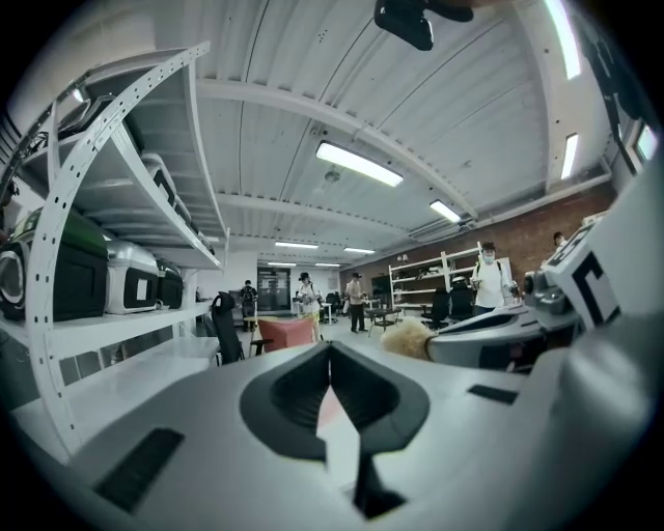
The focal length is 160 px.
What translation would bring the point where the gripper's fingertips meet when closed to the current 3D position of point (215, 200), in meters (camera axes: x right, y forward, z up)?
(-0.953, 0.949, 0.596)

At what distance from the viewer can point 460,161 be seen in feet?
5.73

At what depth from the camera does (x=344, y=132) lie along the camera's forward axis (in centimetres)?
151.1

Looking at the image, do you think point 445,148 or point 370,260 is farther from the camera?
point 370,260

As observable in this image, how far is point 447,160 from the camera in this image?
5.859ft

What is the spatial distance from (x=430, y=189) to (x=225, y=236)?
3479mm

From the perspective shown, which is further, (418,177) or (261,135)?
(418,177)

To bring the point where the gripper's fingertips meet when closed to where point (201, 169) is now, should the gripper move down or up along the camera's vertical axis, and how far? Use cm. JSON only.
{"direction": "up", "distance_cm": 63.7}

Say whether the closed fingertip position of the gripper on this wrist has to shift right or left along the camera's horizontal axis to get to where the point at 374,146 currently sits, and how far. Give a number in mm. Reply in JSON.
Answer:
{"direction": "right", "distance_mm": 551}

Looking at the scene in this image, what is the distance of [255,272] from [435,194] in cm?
526.6

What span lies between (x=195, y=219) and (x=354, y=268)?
17.068 feet

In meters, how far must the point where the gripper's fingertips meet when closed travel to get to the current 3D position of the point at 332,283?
5.48

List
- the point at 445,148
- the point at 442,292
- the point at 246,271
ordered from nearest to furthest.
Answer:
the point at 445,148
the point at 442,292
the point at 246,271

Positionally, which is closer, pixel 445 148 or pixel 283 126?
pixel 283 126

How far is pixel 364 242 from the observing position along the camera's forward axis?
521.8 cm

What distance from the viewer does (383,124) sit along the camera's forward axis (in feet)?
4.58

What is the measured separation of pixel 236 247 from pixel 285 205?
276.3 centimetres

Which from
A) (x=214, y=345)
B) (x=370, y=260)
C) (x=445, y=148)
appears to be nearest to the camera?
(x=214, y=345)

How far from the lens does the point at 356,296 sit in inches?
147.20

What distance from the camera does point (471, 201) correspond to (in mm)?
2737

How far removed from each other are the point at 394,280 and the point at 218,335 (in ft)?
16.79

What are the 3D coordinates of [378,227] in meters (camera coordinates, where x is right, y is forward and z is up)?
(1.241, 3.962, 1.030)

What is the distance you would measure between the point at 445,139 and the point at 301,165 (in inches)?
79.99

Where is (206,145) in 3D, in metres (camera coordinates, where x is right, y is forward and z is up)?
(-1.553, 1.362, 1.523)

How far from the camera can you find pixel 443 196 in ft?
8.84

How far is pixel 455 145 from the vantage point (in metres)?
1.50

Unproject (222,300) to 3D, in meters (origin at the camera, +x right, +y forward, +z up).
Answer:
(-0.868, 1.100, -0.269)
